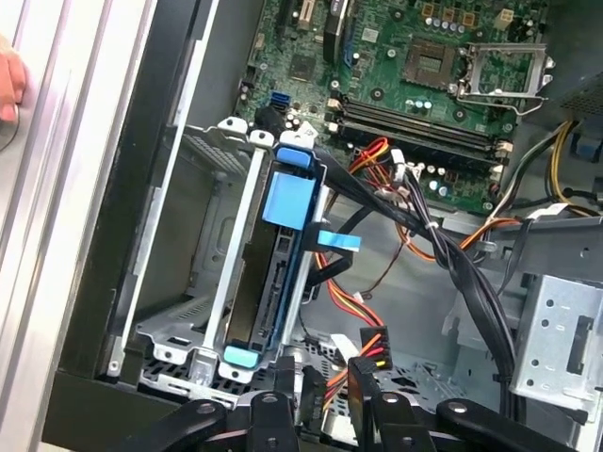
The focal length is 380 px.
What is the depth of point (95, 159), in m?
0.362
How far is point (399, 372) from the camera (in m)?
0.317
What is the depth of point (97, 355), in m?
0.177
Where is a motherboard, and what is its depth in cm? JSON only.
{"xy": [354, 72], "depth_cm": 33.4}
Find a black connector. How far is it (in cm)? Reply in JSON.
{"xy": [367, 333], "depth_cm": 21.3}
